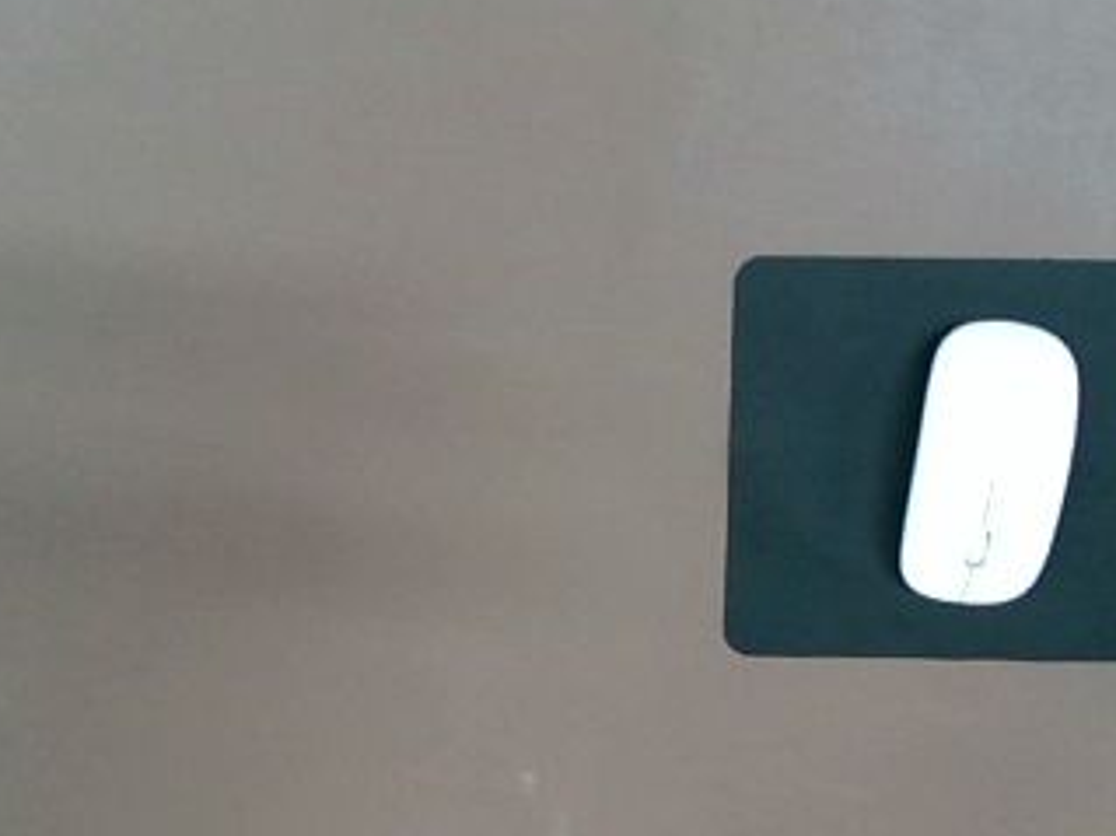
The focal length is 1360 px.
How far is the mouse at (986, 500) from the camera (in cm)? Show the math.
True span ≈ 11.2 cm
Endpoints: (969, 603), (1016, 324)
Apparent span = √((1016 - 969)² + (603 - 324)²) = 283 px
Depth = focal length · true span / apparent span = 1360 · 11.2 / 283 = 53.8 cm
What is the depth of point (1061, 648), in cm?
55.7
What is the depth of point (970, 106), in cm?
50.8
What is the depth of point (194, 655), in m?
0.57
